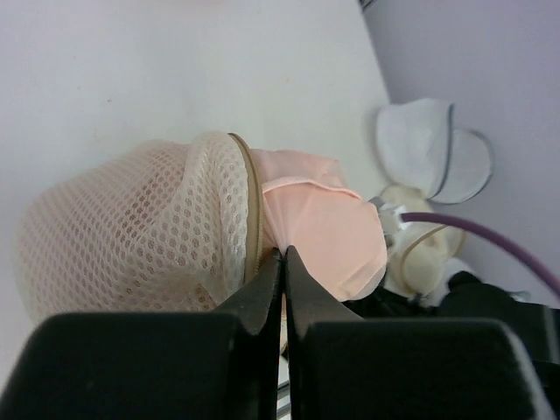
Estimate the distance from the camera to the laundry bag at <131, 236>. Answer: ~16.4 cm
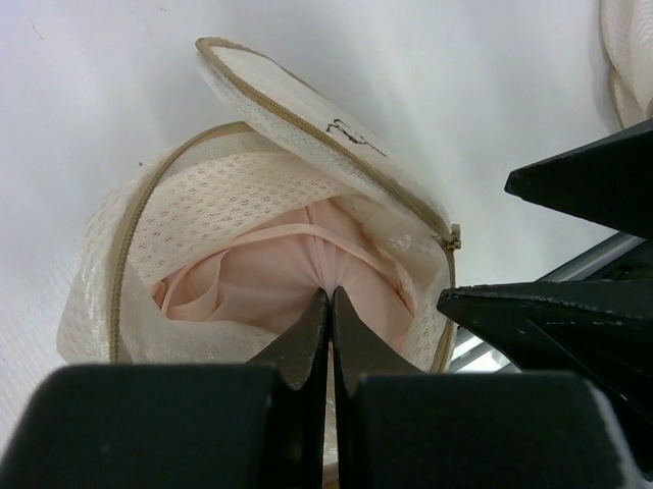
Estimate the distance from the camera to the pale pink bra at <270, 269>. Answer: ~14.4 cm
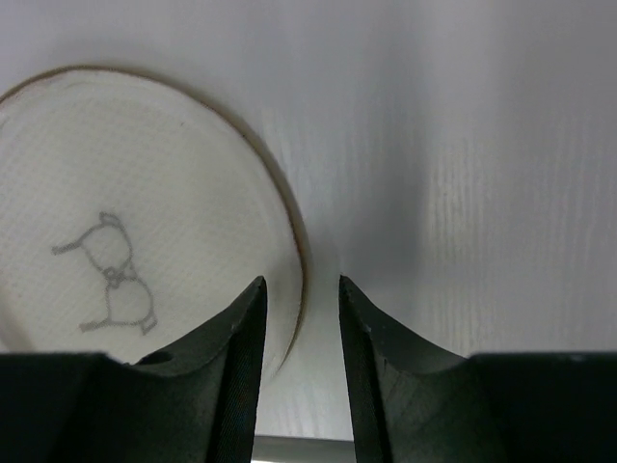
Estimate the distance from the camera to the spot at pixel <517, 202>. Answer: ~12.9 cm
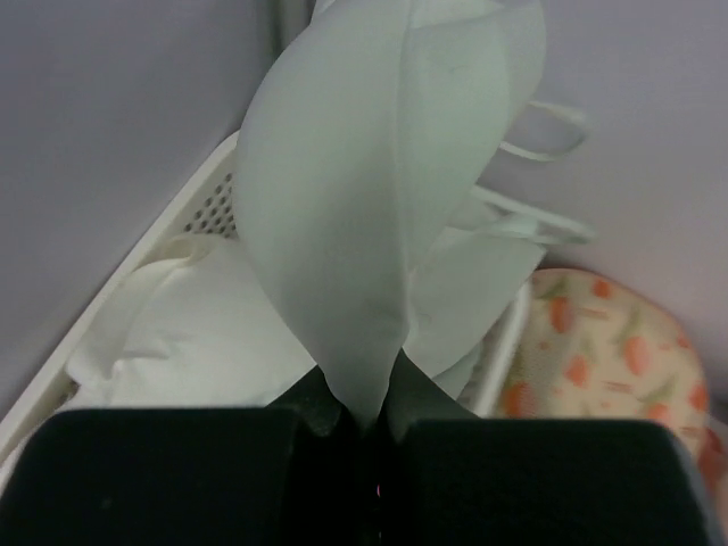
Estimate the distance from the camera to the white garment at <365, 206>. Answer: ~10.0 cm
